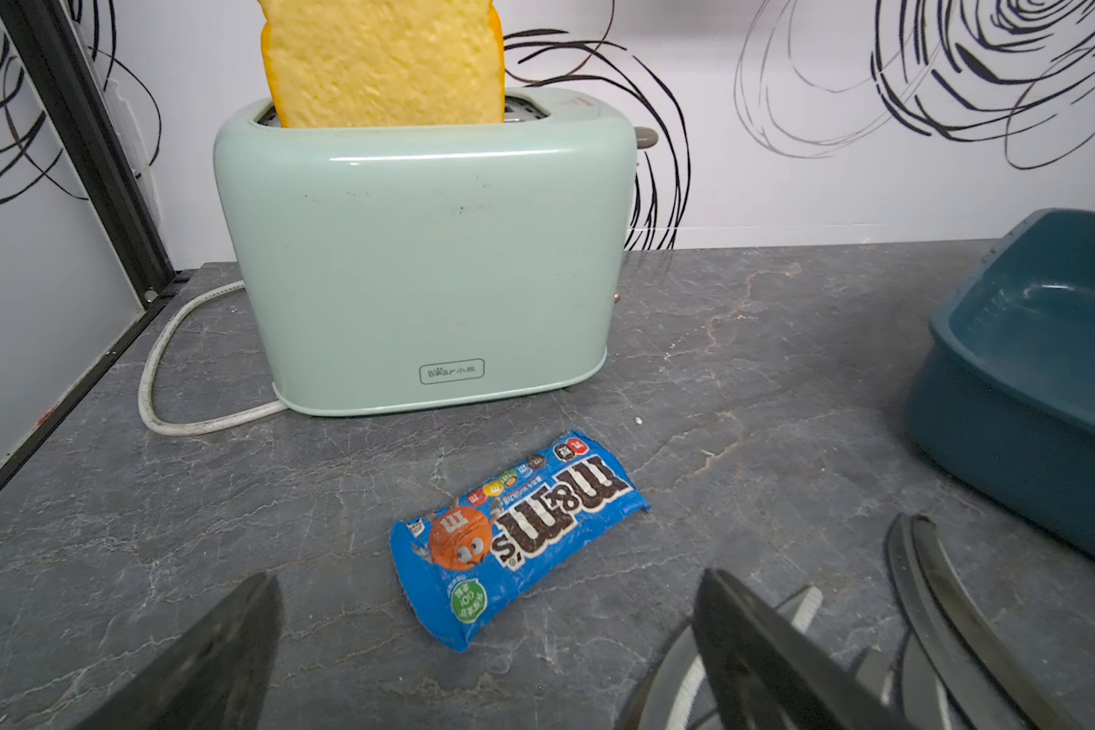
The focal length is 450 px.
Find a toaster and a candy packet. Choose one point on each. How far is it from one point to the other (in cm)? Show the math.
Toaster: at (430, 247), depth: about 22.4 cm
Candy packet: at (479, 549), depth: about 21.0 cm
Difference in the image plane: about 13.6 cm
Depth difference = 22.4 - 21.0 = 1.4 cm
Distance = sqrt(difference in the image plane^2 + depth difference^2) = sqrt(13.6^2 + 1.4^2) = 13.7 cm
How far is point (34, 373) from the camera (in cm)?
35.5
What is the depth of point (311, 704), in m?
0.18
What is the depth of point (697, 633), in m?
0.09
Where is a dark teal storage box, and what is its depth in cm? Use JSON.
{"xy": [1020, 406], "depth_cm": 21.2}
